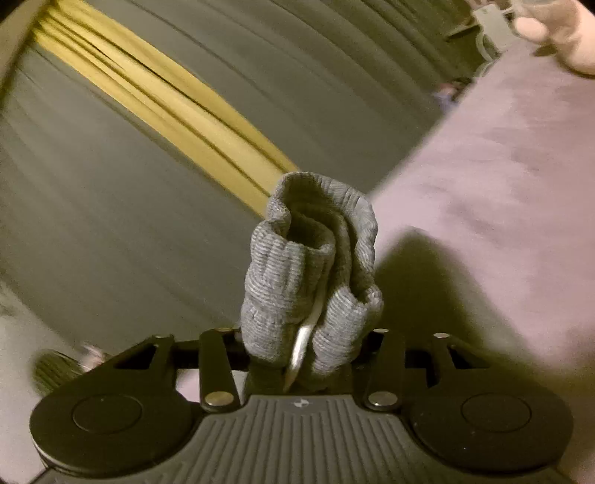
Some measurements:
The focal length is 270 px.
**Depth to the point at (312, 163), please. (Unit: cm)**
119.5cm

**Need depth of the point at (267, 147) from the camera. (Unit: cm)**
107.8cm

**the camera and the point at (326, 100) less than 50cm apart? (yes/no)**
no

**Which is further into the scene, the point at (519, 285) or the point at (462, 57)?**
the point at (462, 57)

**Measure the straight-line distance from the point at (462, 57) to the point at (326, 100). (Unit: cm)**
86.9cm

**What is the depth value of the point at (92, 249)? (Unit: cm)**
111.5cm

